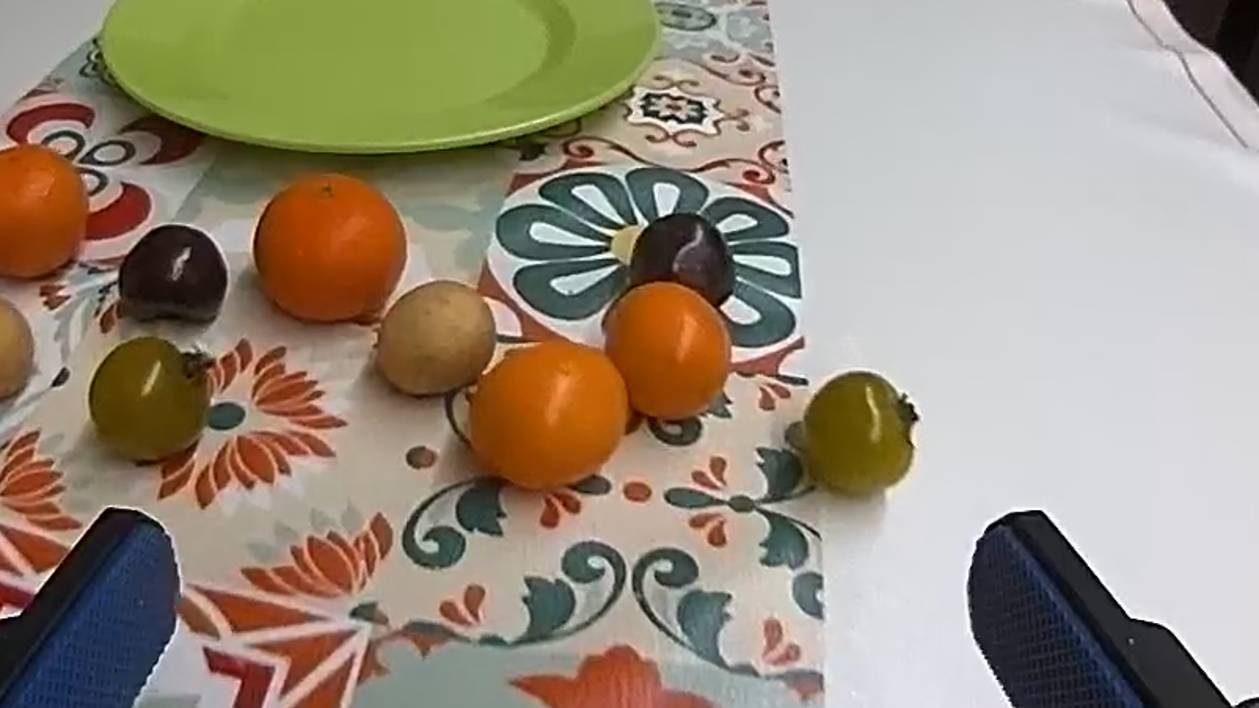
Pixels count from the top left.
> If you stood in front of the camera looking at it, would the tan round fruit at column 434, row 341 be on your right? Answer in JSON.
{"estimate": "yes"}
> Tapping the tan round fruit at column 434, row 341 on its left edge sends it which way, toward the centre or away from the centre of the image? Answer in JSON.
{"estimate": "toward the centre"}
